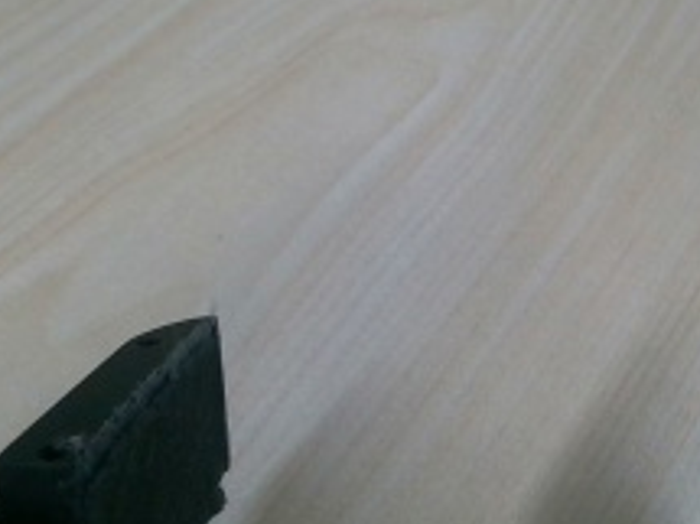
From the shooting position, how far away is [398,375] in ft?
0.41

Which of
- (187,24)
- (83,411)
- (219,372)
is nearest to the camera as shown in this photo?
(83,411)

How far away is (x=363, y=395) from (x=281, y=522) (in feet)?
0.08

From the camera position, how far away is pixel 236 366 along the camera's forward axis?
12.9cm

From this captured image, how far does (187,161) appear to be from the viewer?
15.2 centimetres

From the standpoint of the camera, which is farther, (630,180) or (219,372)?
(630,180)

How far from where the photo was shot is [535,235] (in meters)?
0.14

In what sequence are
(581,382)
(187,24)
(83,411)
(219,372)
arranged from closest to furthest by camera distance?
(83,411), (219,372), (581,382), (187,24)

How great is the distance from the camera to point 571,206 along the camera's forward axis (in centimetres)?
14.2

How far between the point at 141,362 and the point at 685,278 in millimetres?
103

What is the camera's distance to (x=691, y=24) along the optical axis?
168mm

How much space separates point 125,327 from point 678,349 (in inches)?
4.03

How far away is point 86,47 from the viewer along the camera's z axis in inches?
6.68

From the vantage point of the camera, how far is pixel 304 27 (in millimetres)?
171

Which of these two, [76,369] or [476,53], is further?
[476,53]

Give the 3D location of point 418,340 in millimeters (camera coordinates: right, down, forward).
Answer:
(13, 14, 130)

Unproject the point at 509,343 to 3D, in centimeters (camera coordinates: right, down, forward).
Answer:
(3.0, 1.5, 12.8)

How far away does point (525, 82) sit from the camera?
0.524 feet

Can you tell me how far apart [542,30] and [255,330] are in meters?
0.10

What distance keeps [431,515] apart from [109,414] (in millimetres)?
61

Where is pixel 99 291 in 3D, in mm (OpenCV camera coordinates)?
(-46, 6, 138)

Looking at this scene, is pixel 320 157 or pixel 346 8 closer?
pixel 320 157

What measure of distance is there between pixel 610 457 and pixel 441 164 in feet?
0.22
